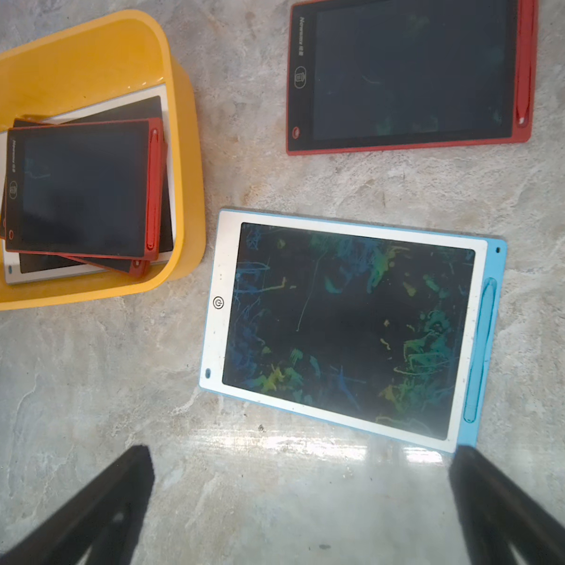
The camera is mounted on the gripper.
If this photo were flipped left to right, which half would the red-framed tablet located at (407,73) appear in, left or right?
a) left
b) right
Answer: a) left
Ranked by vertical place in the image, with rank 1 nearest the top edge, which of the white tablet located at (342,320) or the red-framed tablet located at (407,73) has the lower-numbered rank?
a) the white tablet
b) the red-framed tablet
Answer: b) the red-framed tablet
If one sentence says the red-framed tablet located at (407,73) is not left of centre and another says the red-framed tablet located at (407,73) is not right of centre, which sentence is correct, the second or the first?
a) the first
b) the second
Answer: a) the first
